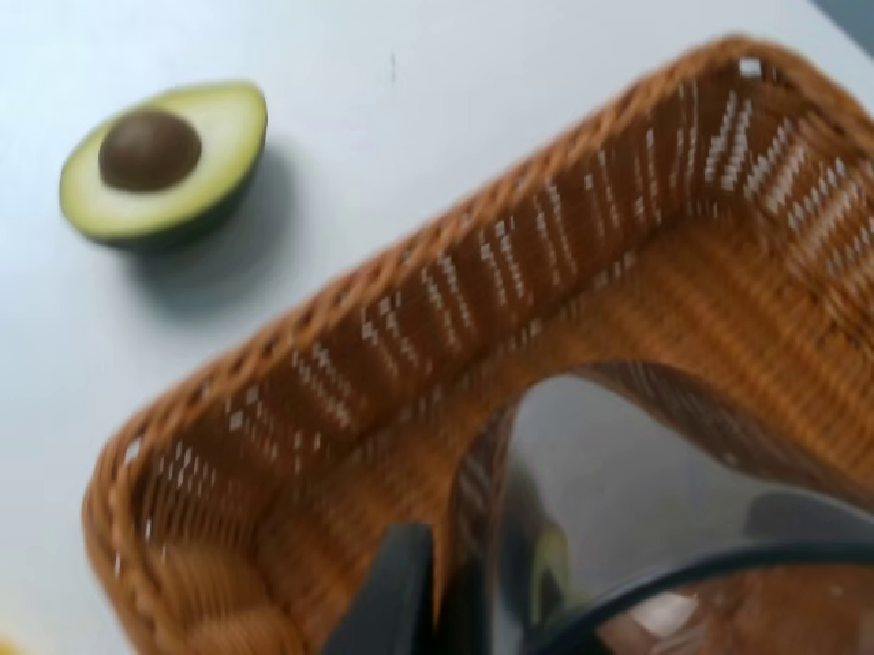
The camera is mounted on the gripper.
true distance the small fruit at column 161, row 171 to the basket at column 687, row 235 (cm) = 20.6
the small fruit at column 161, row 171 physical width (cm) = 5.2
the basket z-depth (cm) = 33.6
the small fruit at column 161, row 171 end-to-end length (cm) = 8.2
estimated depth of the small fruit at column 161, row 171 (cm) = 30.3
